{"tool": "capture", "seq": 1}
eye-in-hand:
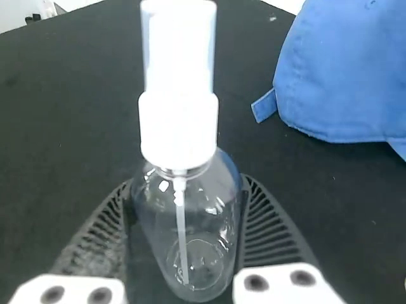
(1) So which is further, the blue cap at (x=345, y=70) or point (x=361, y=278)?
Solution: the blue cap at (x=345, y=70)
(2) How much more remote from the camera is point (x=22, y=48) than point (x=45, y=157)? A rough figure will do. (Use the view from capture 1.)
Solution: 10 centimeters
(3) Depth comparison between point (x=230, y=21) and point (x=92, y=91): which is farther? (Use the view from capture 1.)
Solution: point (x=230, y=21)
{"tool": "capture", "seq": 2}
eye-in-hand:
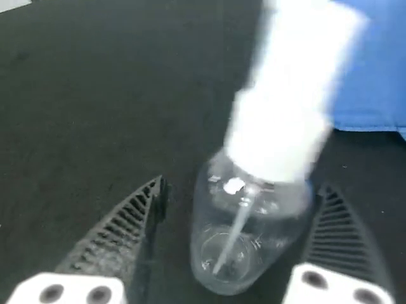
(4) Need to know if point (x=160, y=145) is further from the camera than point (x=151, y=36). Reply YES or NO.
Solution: NO
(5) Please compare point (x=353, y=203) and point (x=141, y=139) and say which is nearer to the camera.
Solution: point (x=353, y=203)
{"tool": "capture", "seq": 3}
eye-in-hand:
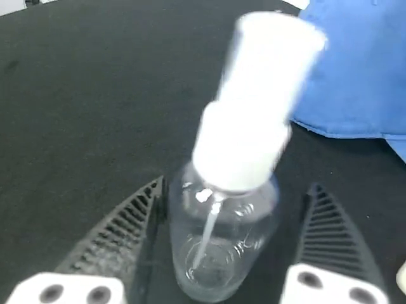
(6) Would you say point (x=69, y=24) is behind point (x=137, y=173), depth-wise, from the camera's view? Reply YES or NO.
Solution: YES
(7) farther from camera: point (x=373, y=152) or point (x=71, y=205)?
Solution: point (x=373, y=152)
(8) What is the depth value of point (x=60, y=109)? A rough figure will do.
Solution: 24 centimeters
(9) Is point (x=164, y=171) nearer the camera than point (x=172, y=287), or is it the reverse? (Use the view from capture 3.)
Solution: point (x=172, y=287)
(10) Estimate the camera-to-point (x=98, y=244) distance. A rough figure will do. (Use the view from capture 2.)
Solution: 9 centimeters
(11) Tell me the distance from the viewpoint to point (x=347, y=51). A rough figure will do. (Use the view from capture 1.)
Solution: 19 centimeters
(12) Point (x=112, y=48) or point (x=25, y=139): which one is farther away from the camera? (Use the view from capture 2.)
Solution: point (x=112, y=48)
